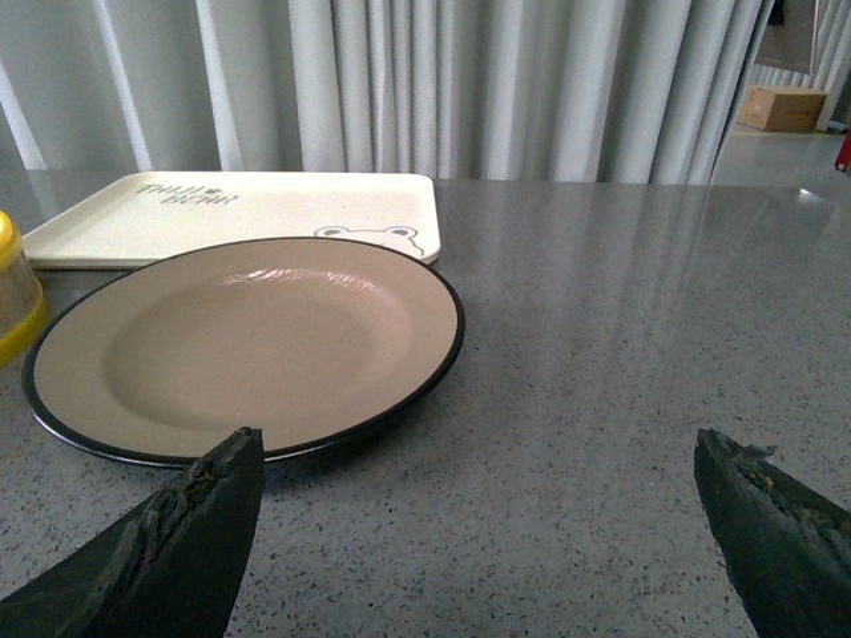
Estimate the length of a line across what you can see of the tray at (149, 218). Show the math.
Actual size ≈ 39.4 cm
Edge pixels: (46, 222), (436, 214)
Size in pixels = sqrt((436 - 46)^2 + (222 - 214)^2) = 390 px
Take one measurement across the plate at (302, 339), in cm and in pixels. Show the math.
Actual size ≈ 21.2 cm
Edge pixels: (24, 365), (462, 336)
Size in pixels = sqrt((462 - 24)^2 + (365 - 336)^2) = 439 px
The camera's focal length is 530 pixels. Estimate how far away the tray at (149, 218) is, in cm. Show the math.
Distance = focal length * actual size / size in pixels = 530 * 39.4 / 390 = 53.5 cm
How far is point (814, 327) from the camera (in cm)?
38.7
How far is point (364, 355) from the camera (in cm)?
30.8
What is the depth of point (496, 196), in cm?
65.9
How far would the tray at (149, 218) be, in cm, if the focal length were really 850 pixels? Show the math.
Distance = focal length * actual size / size in pixels = 850 * 39.4 / 390 = 85.9 cm
